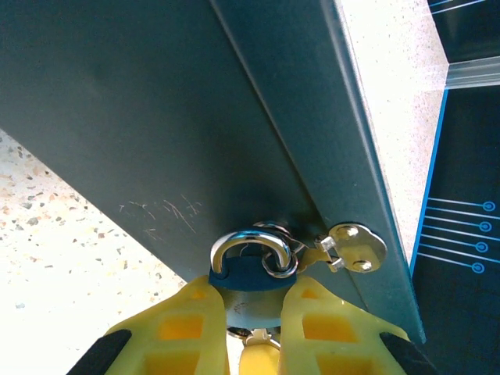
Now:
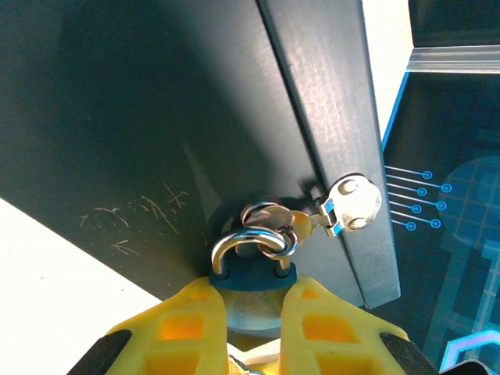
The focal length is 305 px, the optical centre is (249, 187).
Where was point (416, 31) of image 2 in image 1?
[449, 46]
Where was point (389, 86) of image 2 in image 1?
[426, 117]
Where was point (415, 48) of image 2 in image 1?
[451, 64]
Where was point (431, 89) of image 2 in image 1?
[477, 106]
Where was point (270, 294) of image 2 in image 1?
moved
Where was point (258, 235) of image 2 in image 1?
moved
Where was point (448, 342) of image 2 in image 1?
out of view
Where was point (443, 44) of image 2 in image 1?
[484, 55]
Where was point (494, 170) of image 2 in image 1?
out of view
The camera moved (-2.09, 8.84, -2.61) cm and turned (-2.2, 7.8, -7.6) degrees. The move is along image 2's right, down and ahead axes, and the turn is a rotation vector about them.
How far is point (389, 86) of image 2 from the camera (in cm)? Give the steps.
In image 1: (426, 117)
Lens distortion: small
With the camera's turn undone = (426, 117) rotated by (2.2, -7.8, 7.6) degrees = (383, 130)
Shift in y = 130 − 86 = 44 px
Pixels from centre = 130 − 187 = -57 px
Depth = (focal length × move down − pixels from centre × move ahead) / shift = (305 × 8.84 − (-57) × (-2.61)) / 44 = (2696.2 − 148.77) / 44 = 2547.43 / 44 = 57.9 cm
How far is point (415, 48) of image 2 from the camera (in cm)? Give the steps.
In image 1: (451, 64)
Lens distortion: small
With the camera's turn undone = (451, 64) rotated by (2.2, -7.8, 7.6) degrees = (412, 84)
Shift in y = 84 − 48 = 36 px
Pixels from centre = 84 − 187 = -103 px
Depth = (focal length × move down − pixels from centre × move ahead) / shift = (305 × 8.84 − (-103) × (-2.61)) / 36 = (2696.2 − 268.83) / 36 = 2427.37 / 36 = 67.4 cm
